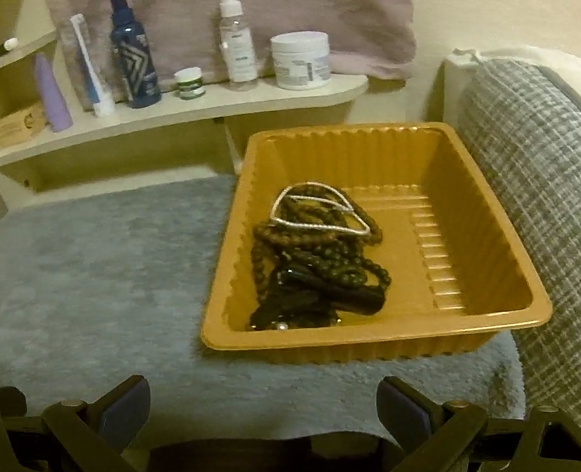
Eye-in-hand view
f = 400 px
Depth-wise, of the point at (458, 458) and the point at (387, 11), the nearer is the point at (458, 458).
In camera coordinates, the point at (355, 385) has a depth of 26.7 centimetres.
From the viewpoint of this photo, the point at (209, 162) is 53.1 centimetres away.
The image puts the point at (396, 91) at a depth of 50.0 centimetres.
